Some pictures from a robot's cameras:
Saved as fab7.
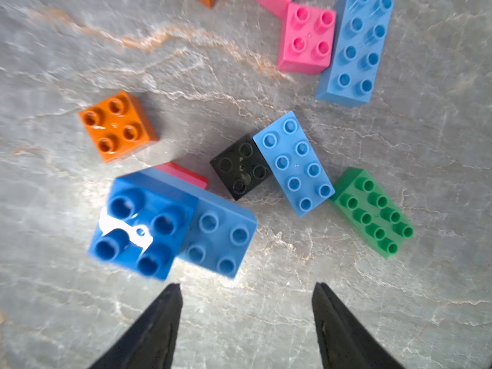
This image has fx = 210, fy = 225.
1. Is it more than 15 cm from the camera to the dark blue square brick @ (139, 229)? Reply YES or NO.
NO
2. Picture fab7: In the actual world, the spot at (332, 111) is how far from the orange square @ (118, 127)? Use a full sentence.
The distance of the spot at (332, 111) from the orange square @ (118, 127) is about 15.1 cm.
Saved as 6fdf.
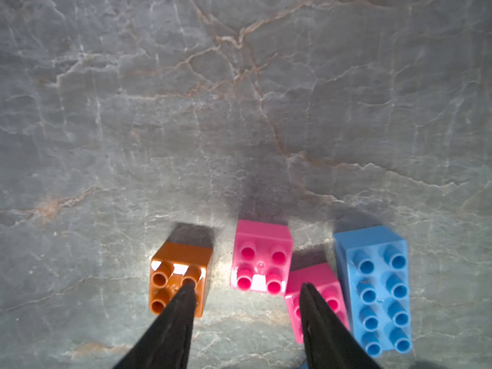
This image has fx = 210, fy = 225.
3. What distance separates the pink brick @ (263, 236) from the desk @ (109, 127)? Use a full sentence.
The distance from the pink brick @ (263, 236) to the desk @ (109, 127) is 10.5 cm.
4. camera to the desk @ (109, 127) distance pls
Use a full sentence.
Looking through the camera, the desk @ (109, 127) is about 11.8 cm away.
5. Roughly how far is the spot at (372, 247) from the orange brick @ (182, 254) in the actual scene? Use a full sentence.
In the real scene, the spot at (372, 247) and the orange brick @ (182, 254) are separated by 10.6 cm, point to point.
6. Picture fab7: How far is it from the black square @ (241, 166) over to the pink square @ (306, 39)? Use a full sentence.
Measured point to point, the black square @ (241, 166) and the pink square @ (306, 39) are 8.7 cm apart.
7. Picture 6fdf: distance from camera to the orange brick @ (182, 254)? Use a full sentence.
The distance from the camera to the orange brick @ (182, 254) is 12.2 cm.
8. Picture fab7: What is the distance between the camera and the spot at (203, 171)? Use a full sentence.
Relative to the camera, the spot at (203, 171) sits at a depth of 15.7 cm.
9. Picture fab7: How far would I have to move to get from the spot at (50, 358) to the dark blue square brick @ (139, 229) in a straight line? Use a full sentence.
The straight-line distance between the spot at (50, 358) and the dark blue square brick @ (139, 229) is 18.1 cm.
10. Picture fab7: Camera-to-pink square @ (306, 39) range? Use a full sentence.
Relative to the camera, the pink square @ (306, 39) sits at a depth of 13.2 cm.
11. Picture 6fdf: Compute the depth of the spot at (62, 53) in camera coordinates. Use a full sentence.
The scene depth at the spot at (62, 53) is 11.1 cm.
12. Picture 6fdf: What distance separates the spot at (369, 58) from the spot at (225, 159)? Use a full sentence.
Measured in 3D, the distance from the spot at (369, 58) to the spot at (225, 159) is 9.2 cm.
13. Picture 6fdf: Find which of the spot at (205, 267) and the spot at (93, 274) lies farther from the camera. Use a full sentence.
Between the spot at (205, 267) and the spot at (93, 274), the more distant from the lens is the spot at (93, 274).
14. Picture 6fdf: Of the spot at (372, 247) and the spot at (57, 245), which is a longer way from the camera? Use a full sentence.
Between the spot at (372, 247) and the spot at (57, 245), the greater distance from the camera belongs to the spot at (57, 245).
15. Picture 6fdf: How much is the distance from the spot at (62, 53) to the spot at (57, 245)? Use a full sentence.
The actual distance between the spot at (62, 53) and the spot at (57, 245) is close to 10.9 cm.
